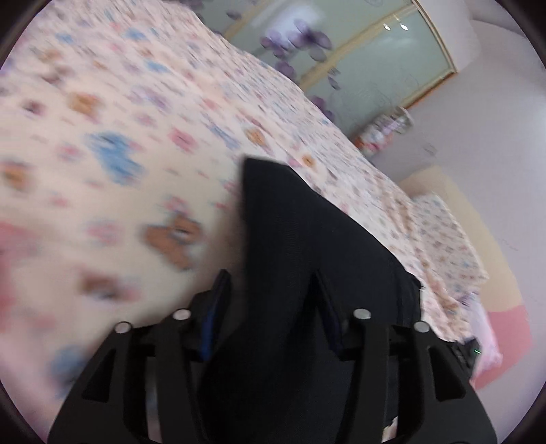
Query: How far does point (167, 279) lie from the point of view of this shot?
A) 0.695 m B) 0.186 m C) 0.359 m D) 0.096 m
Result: D) 0.096 m
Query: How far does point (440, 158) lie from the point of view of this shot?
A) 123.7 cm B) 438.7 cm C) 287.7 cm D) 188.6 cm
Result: A) 123.7 cm
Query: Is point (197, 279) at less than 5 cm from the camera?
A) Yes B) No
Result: B) No
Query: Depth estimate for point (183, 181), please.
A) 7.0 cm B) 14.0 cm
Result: B) 14.0 cm
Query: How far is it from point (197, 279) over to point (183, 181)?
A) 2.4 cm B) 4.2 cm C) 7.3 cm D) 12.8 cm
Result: C) 7.3 cm
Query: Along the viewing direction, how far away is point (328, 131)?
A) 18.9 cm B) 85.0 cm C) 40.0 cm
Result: B) 85.0 cm
